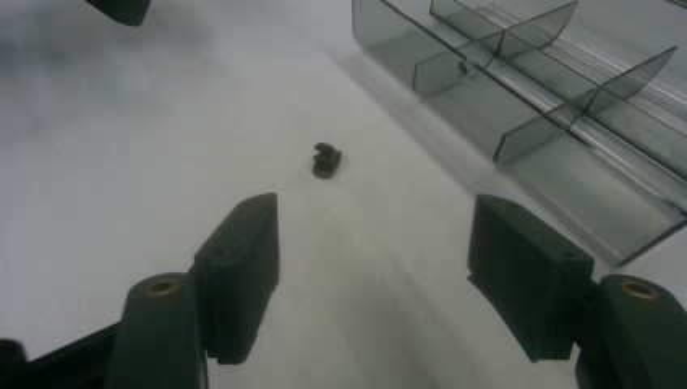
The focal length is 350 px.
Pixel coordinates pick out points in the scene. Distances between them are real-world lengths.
Find the distance between the spot at pixel (x=566, y=230) and the spot at pixel (x=404, y=154). Just about 78 mm.
Which of the spot at pixel (x=300, y=54) and the spot at pixel (x=128, y=156) is at the front, depth-wise? The spot at pixel (x=128, y=156).
Which is at a greater distance from the camera, the spot at pixel (x=631, y=266) or the spot at pixel (x=405, y=46)? The spot at pixel (x=405, y=46) is deeper.
How far would I have to move to get from the spot at pixel (x=674, y=252) to the spot at pixel (x=631, y=266) in a straight line? roughly 21 mm
Range to the spot at pixel (x=566, y=230)? The spot at pixel (x=566, y=230) sits about 146 mm away.
Is the spot at pixel (x=674, y=252) less than 90 mm from the camera? No
Estimate, in the real 3D scene, the distance from the spot at pixel (x=128, y=156) to the spot at pixel (x=405, y=46). It's about 151 mm.
i need the depth for the spot at pixel (x=404, y=154) Somewhere near 175 mm.
